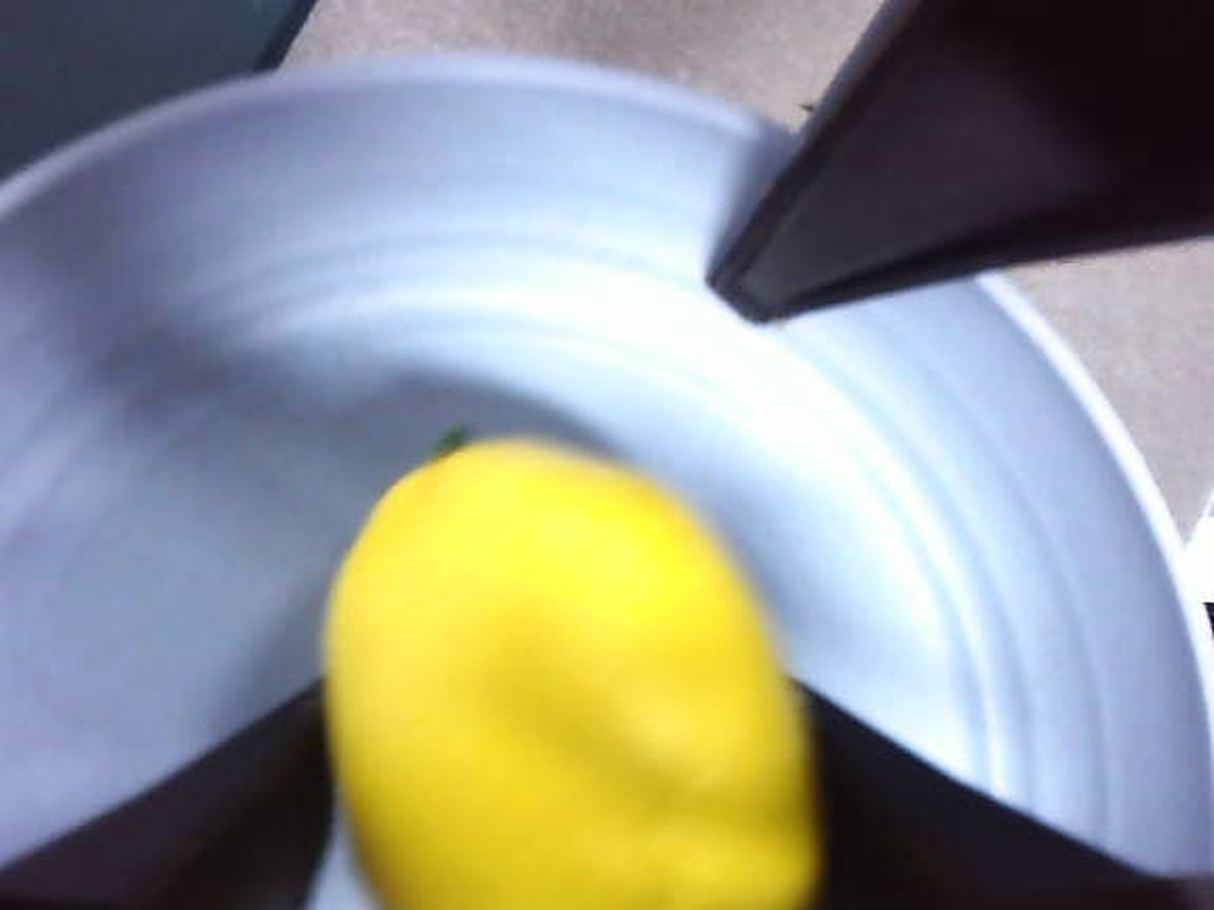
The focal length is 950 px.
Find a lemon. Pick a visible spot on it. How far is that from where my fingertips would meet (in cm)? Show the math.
Where the fingertips would meet: at (555, 700), depth ≈ 13.3 cm
Lemon: at (574, 759), depth ≈ 9.7 cm
Forward = object depth − fingertip depth = 9.7 − 13.3 = -3.6 cm
Right of the fingertips ≈ 0.2 cm
Down from the fingertips ≈ -0.1 cm
Total distance = √(forward² + right² + down²) = √((-3.6)² + 0.2² + (-0.1)²) = 3.6 cm
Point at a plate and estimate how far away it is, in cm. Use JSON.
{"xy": [163, 363], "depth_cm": 14.1}
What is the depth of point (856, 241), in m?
0.102
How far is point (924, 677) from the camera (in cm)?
15.7
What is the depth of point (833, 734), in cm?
11.0
